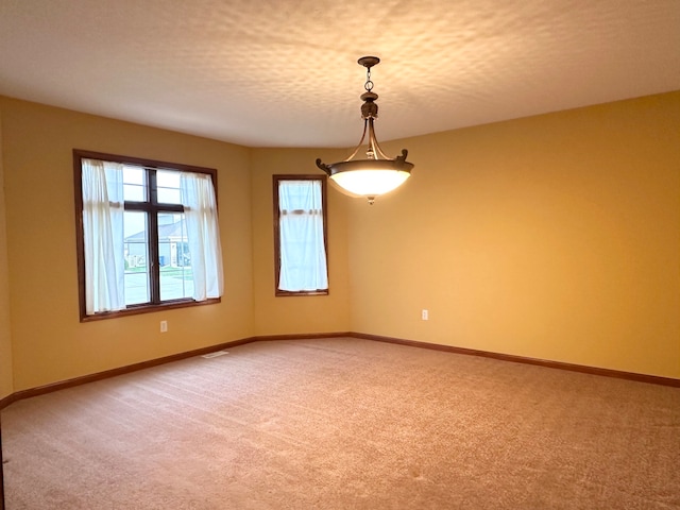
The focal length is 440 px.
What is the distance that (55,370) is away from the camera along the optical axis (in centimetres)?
396

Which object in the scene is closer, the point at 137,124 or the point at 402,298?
the point at 137,124

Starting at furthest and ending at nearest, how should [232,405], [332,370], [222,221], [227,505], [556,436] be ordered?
[222,221] → [332,370] → [232,405] → [556,436] → [227,505]

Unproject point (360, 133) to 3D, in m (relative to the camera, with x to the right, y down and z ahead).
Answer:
(0.23, -1.37, 4.96)

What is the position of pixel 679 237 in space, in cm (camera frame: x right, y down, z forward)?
(290, -15, 375)

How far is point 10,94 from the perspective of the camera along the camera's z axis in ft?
11.7

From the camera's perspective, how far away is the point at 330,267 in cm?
584

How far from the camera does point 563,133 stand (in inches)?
168

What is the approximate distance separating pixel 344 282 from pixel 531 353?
2.43 m

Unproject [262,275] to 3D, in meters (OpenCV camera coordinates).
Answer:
(-1.01, 0.27, 5.75)

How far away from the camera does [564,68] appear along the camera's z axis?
3188 mm

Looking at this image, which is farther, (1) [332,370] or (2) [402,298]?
(2) [402,298]

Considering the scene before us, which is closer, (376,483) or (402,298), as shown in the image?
(376,483)

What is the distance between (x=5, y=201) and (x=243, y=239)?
252 cm

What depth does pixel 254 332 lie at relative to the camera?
5781mm

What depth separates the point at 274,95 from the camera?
3.68 m

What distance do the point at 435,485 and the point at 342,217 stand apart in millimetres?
3931

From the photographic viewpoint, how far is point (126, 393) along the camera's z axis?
384 centimetres

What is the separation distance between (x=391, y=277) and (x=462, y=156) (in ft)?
5.52

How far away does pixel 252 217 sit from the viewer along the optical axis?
5723mm

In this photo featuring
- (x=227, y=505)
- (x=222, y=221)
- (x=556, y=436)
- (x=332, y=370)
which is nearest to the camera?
(x=227, y=505)

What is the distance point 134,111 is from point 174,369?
257 cm

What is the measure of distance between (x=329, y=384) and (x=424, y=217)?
233cm
